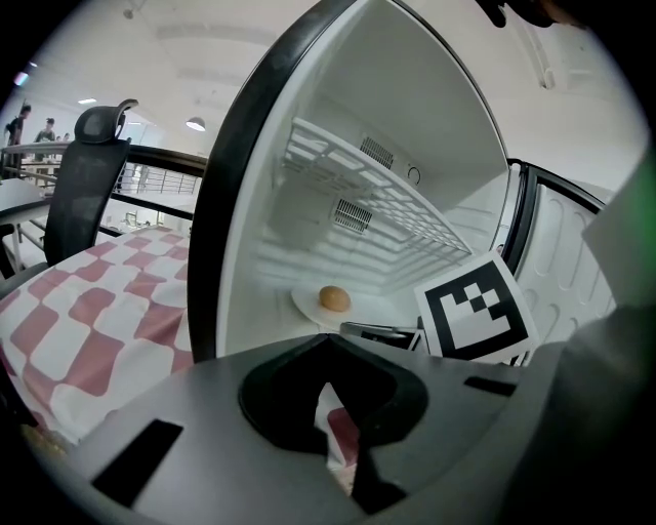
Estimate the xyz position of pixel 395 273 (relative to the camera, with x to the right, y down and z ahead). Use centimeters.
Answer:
(18.2, 3.3, 39.3)

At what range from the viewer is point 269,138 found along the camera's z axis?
0.063 metres

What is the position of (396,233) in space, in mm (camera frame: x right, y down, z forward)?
(176, -71, 371)

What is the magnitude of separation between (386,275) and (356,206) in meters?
0.209

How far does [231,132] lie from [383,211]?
10.42 inches

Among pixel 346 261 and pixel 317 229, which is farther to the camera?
pixel 346 261

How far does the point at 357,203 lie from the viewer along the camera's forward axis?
12.20 inches

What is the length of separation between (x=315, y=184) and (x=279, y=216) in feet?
0.294

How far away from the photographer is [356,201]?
1.006 ft

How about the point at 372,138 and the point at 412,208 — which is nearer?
the point at 412,208

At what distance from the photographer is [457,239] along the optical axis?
0.652 ft

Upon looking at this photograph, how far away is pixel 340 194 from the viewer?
11.48 inches

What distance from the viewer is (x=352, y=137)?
0.836 ft

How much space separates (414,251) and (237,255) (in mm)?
382

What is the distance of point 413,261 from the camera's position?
0.350 m

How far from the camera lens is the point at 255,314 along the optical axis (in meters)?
0.187

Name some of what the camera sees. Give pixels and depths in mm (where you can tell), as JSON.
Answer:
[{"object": "egg", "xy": [334, 299], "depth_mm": 259}, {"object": "plate", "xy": [306, 306]}]

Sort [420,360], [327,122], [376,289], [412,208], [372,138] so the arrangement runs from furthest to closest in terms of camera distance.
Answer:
[376,289], [372,138], [327,122], [412,208], [420,360]
